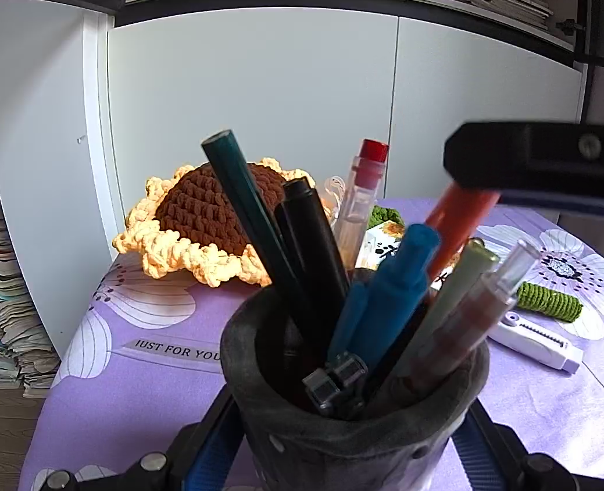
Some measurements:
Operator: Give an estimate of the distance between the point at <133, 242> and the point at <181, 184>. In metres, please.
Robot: It's about 0.068 m.
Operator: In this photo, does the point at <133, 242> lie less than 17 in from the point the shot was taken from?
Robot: Yes
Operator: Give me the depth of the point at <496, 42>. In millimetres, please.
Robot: 579 mm, roughly.
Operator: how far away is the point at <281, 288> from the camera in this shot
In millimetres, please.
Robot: Approximately 89 mm.
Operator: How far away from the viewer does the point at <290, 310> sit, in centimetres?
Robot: Maybe 9.1 cm.
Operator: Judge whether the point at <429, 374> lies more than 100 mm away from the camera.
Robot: No
